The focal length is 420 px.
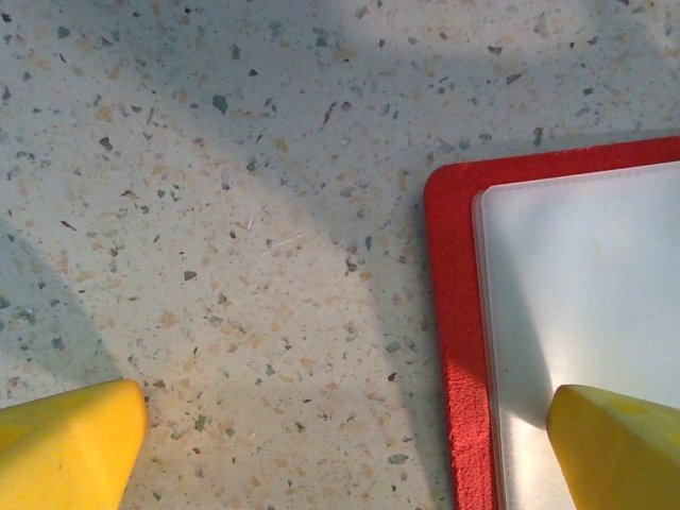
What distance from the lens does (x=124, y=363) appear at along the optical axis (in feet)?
0.317

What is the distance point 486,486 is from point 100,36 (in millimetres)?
136

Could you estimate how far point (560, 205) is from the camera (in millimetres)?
92

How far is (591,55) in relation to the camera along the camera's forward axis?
0.094 m

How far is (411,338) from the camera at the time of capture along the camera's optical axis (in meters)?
0.097

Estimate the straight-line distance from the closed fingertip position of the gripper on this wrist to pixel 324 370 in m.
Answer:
0.009

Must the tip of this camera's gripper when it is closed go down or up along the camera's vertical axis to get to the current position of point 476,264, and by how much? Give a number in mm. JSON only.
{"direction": "up", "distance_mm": 32}

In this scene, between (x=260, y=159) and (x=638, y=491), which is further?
(x=260, y=159)

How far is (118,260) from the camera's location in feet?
0.313

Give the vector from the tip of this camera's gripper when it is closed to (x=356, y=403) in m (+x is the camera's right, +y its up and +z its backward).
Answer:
(0.003, -0.001, -0.004)

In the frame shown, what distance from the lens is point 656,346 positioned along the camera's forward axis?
0.096 meters

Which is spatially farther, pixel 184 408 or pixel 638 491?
pixel 184 408

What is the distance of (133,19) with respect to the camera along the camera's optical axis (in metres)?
0.093

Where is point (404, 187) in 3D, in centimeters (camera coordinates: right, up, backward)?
(1.5, 1.5, -9.5)

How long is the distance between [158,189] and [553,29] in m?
0.097

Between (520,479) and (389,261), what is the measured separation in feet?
0.199

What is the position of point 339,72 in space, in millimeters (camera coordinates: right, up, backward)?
(0, 41, -94)

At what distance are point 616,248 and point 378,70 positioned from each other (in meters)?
0.068

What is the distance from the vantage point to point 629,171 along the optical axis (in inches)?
3.57

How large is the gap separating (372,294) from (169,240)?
49mm

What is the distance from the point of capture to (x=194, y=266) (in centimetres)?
9.6

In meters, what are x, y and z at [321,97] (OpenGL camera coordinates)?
(-0.004, 0.036, -0.094)

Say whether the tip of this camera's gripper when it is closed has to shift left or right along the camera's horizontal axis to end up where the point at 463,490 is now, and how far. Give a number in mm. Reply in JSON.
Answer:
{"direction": "right", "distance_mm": 27}

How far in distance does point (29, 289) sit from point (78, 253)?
0.015 metres
